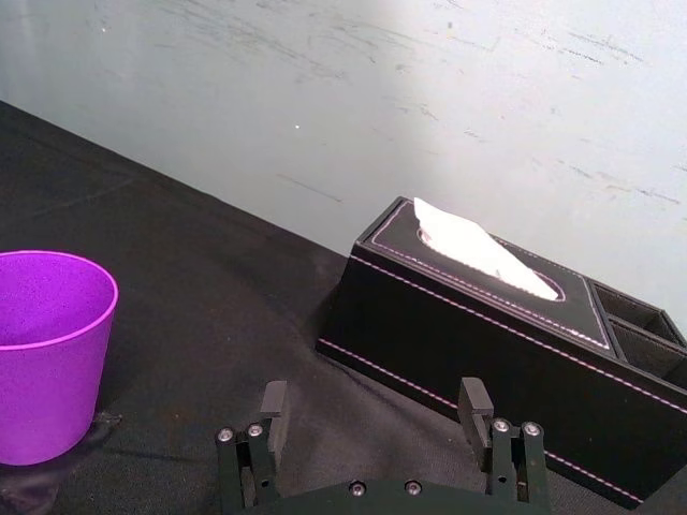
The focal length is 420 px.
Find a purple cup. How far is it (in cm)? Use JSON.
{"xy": [58, 297], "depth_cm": 20.2}
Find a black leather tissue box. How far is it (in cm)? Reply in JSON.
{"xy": [587, 364], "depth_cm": 24.5}
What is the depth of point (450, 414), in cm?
29.2
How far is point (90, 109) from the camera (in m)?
0.81
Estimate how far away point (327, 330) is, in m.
0.30
